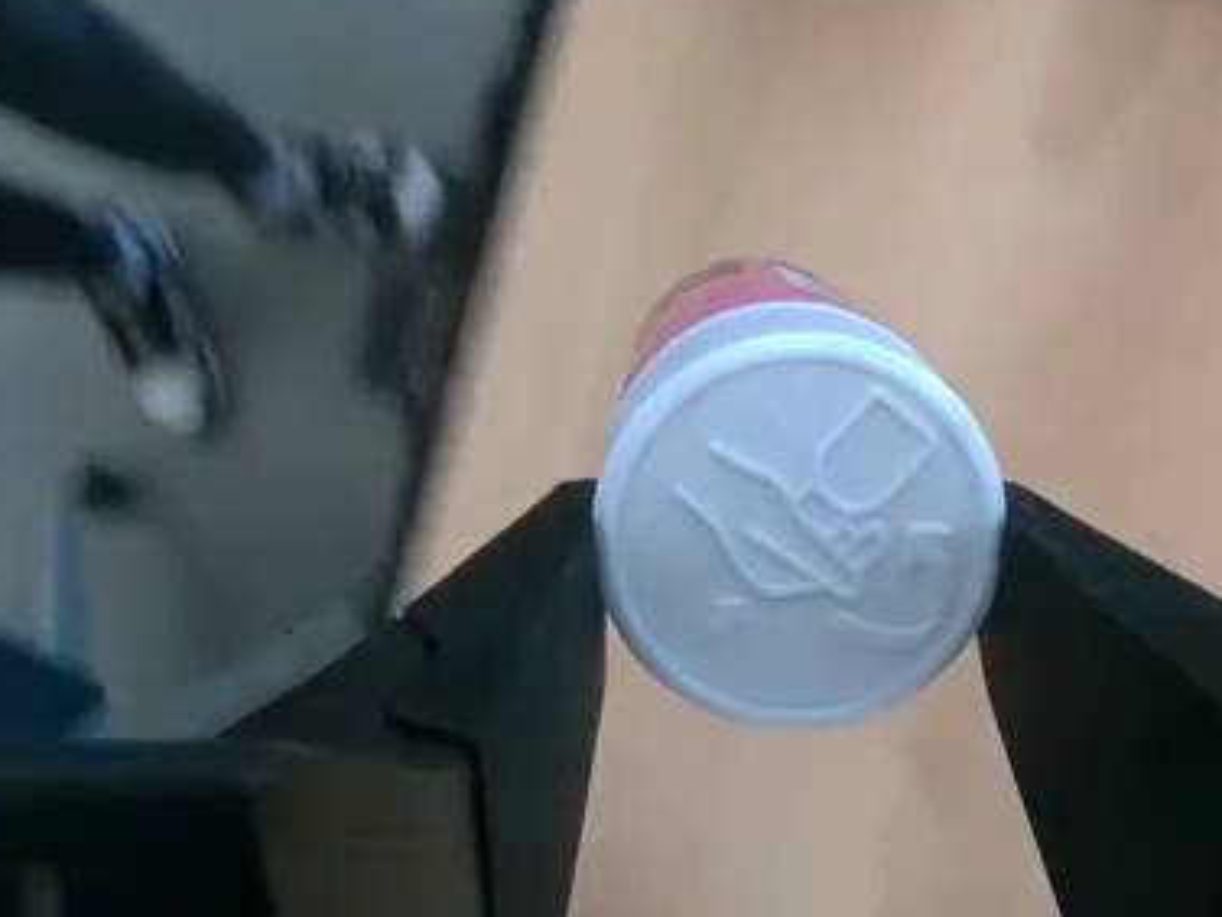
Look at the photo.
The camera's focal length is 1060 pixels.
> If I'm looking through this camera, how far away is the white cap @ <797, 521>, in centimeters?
9.6 centimeters
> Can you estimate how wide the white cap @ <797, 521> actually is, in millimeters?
37 millimeters
